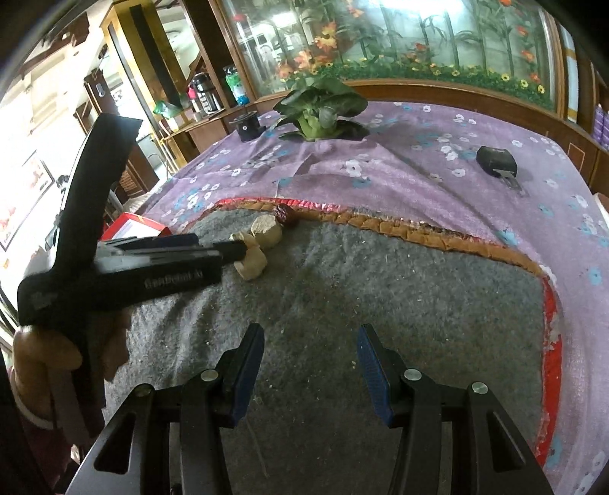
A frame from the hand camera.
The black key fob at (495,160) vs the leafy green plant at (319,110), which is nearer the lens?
the black key fob
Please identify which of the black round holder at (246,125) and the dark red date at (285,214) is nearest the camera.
the dark red date
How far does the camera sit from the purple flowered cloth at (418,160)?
25.7 centimetres
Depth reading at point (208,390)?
6.4 centimetres
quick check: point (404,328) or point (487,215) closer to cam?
point (404,328)
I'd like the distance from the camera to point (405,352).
12.7 centimetres
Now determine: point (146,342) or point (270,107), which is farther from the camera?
point (270,107)
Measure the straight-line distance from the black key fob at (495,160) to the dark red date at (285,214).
26.5 centimetres
